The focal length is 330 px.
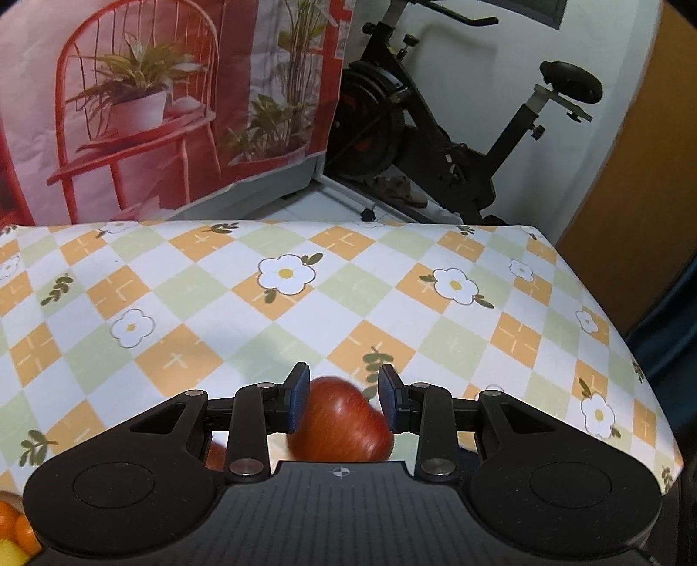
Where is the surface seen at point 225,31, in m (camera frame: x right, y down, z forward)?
(-0.284, -0.638, 0.562)

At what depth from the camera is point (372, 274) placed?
1.102 feet

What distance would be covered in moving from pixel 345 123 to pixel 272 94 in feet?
1.342

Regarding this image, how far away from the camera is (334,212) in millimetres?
1235

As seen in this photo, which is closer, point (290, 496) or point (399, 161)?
point (290, 496)

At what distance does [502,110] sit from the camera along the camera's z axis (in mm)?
1013

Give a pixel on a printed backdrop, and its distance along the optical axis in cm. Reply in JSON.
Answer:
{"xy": [153, 109], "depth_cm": 56.3}

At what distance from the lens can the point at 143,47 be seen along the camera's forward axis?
1.434 ft

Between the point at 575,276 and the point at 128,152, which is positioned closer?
the point at 575,276

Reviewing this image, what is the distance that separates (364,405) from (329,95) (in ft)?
3.642

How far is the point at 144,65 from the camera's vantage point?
470 millimetres

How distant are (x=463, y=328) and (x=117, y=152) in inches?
29.89

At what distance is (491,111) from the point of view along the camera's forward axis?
103.9 centimetres

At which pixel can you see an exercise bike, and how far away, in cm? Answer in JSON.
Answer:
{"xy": [436, 131], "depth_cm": 87.2}

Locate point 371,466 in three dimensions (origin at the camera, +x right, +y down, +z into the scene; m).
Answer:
(0.006, 0.036, 0.062)

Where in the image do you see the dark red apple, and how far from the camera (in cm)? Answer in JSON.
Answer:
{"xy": [342, 420], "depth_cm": 16.8}

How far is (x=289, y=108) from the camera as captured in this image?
907mm

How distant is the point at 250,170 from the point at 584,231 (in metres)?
0.961

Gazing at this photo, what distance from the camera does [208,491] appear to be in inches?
1.98

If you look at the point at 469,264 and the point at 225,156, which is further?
the point at 225,156
